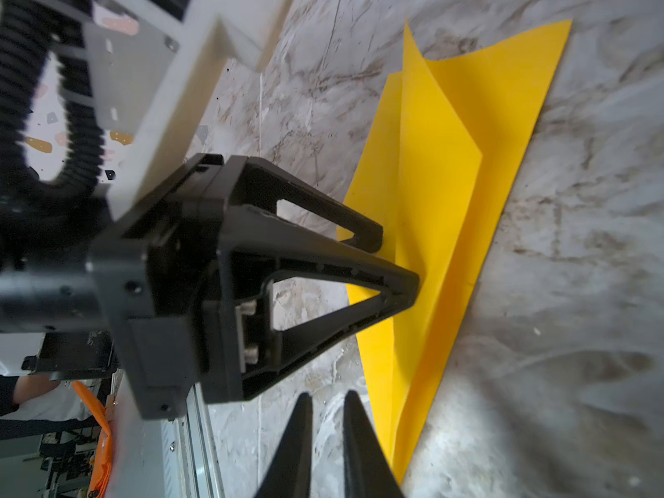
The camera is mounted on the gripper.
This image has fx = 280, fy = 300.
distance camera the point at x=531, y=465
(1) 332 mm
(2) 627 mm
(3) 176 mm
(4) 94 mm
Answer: 4
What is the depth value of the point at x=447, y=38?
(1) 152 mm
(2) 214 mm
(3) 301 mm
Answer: 1
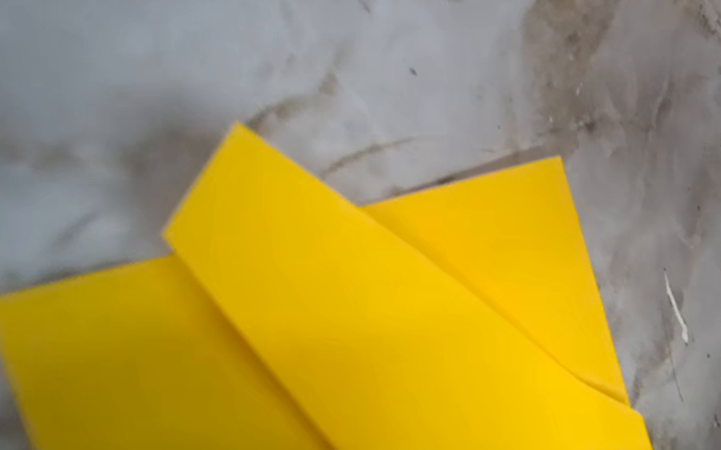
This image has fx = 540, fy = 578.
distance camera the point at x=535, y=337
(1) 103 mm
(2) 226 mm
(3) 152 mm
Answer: 1
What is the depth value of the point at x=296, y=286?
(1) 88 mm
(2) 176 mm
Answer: 1
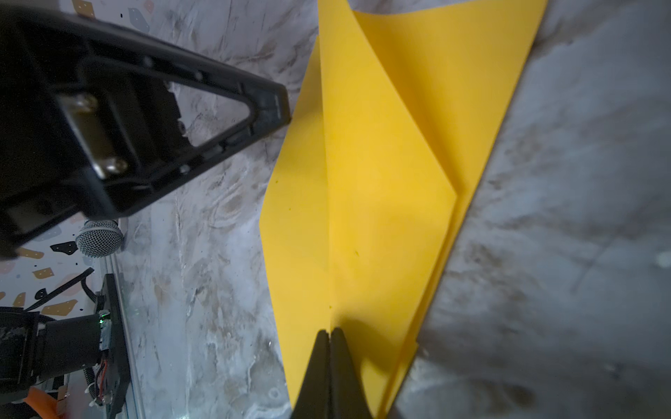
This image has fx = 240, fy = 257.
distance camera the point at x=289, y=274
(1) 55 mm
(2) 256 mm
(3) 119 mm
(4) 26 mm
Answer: 3
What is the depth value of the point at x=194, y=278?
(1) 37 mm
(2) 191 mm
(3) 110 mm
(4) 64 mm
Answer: 2
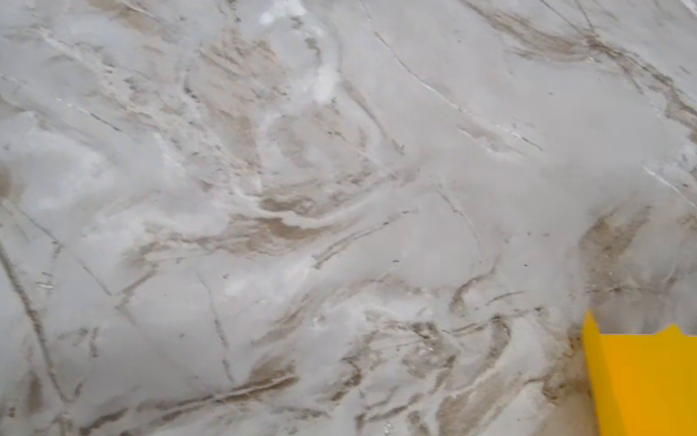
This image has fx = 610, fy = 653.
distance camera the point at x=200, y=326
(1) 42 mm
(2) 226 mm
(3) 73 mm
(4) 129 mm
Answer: 2
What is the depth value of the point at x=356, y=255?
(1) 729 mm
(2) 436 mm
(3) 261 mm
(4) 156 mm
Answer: 3
